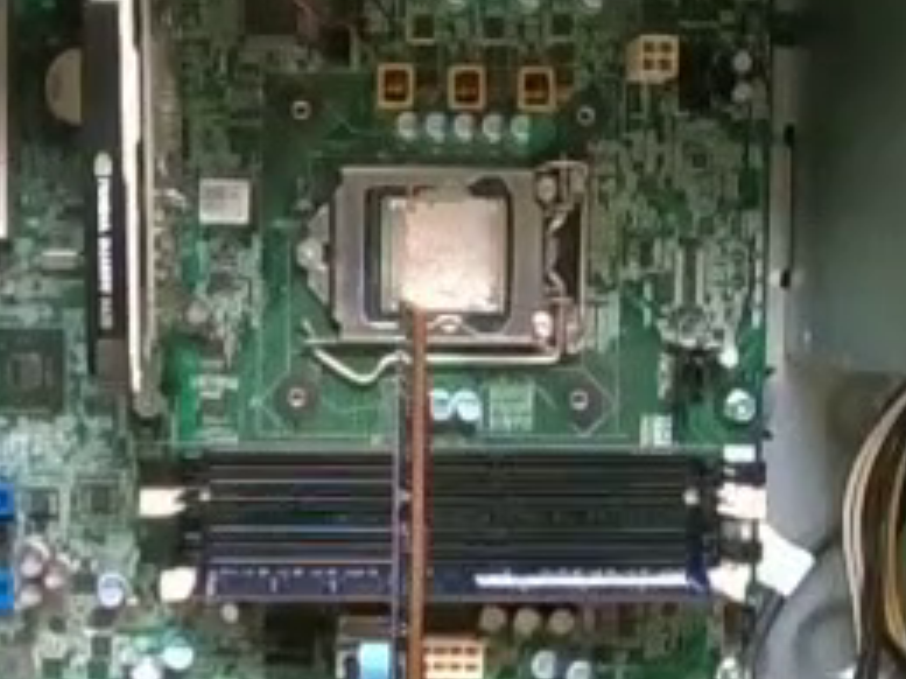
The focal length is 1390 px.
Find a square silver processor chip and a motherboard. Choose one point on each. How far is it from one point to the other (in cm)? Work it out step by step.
Square silver processor chip: pixel (446, 246), depth ≈ 36.0 cm
Motherboard: pixel (204, 117), depth ≈ 36.2 cm
Offset across the image ≈ 7.2 cm
Depth offset = 36.2 - 36.0 = 0.2 cm
Total distance = √(offset across the image² + depth offset²) = √(7.2² + 0.2²) = 7.2 cm
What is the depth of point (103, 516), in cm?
36.8
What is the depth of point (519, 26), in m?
0.363
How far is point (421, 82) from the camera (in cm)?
36.2
